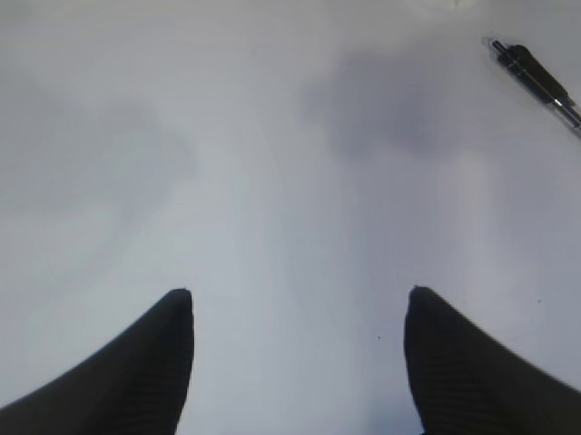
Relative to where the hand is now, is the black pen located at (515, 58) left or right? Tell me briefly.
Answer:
Should be right.
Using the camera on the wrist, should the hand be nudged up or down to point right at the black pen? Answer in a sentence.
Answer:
Shift up.
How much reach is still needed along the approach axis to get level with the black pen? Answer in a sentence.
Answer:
That'd be 192mm.
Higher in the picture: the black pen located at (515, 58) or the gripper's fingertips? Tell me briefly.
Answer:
The black pen located at (515, 58) is higher in the picture.
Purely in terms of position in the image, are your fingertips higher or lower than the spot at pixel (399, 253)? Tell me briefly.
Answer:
In the image, the fingertips appear lower than the spot at pixel (399, 253).
